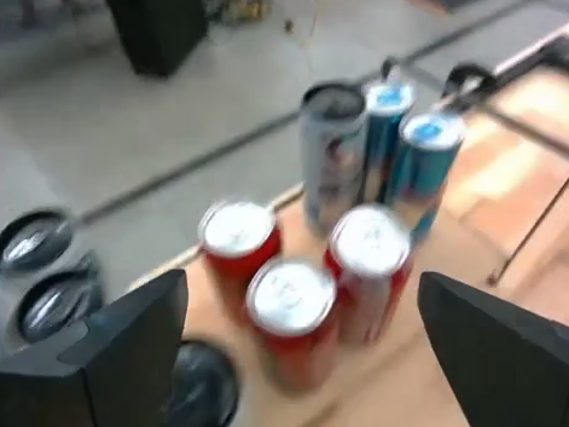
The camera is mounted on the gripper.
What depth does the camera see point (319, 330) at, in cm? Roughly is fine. 24 centimetres
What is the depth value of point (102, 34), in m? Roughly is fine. 2.68 metres
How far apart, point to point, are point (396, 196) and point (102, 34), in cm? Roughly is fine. 296 centimetres
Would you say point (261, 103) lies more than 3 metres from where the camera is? Nope
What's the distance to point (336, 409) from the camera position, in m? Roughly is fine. 0.36 metres
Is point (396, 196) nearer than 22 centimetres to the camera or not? Nope
